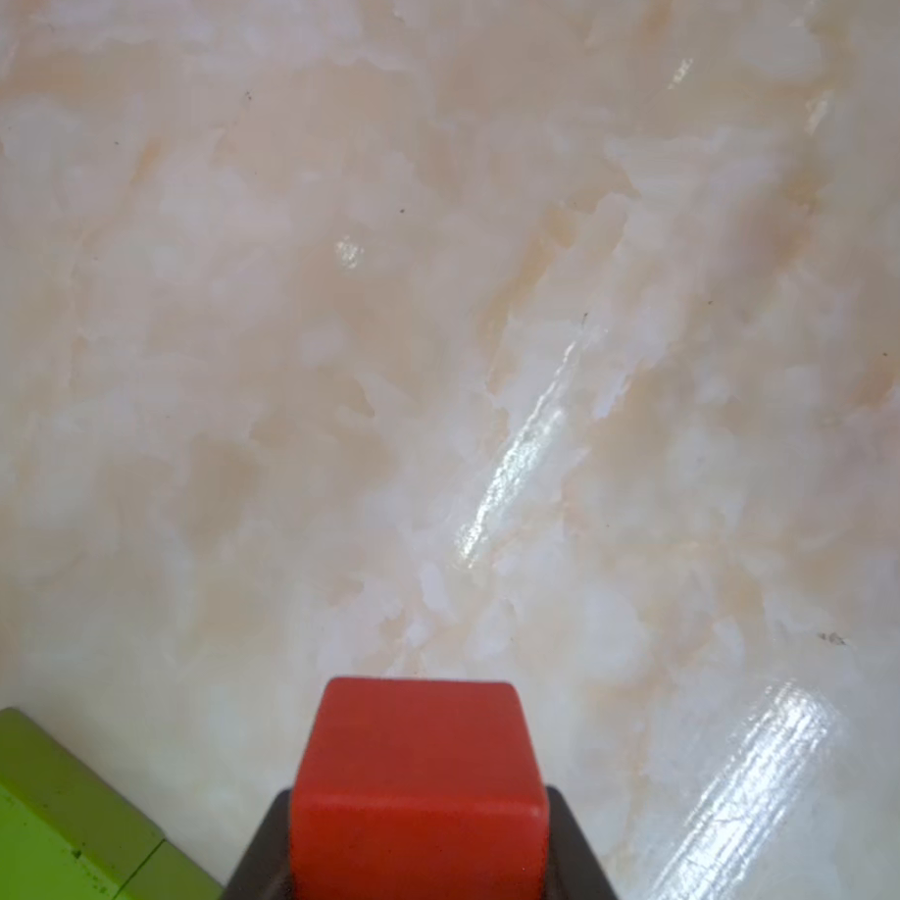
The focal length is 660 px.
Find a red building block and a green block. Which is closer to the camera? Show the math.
Red building block: pixel (418, 798), depth ≈ 7.4 cm
Green block: pixel (6, 823), depth ≈ 17.0 cm
Compare the depths: 7.4 < 17.0
Closer to the camera: red building block
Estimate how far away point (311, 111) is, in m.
0.22
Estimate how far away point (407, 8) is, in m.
0.23
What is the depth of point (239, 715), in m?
0.20
